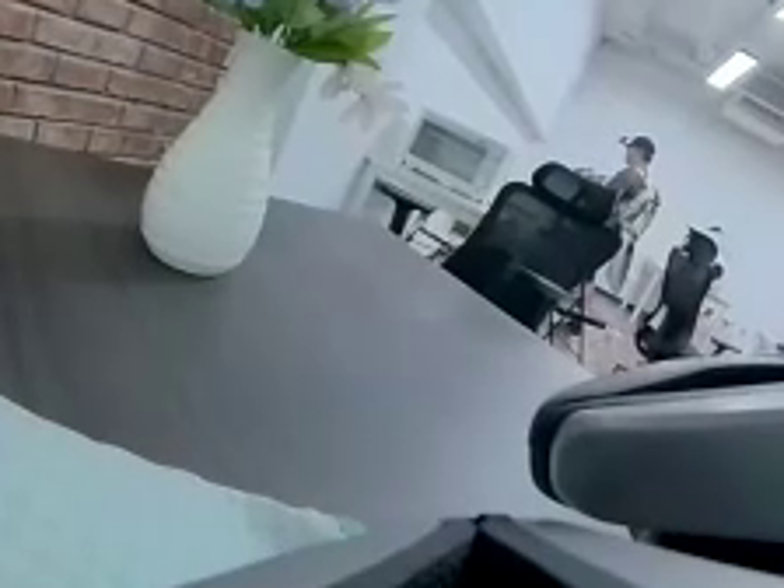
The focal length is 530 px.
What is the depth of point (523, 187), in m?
2.016
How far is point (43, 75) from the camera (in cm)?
71.2
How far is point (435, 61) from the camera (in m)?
2.330
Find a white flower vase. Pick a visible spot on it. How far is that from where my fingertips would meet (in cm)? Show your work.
Where the fingertips would meet: at (504, 507), depth ≈ 11.0 cm
White flower vase: at (204, 204), depth ≈ 40.4 cm
Ahead = object depth − fingertip depth = 40.4 − 11.0 = 29.4 cm
Right of the fingertips ≈ -22.3 cm
Down from the fingertips ≈ -10.3 cm
Straight-line distance = √(ahead² + right² + down²) = √(29.4² + (-22.3)² + (-10.3)²) = 38.3 cm
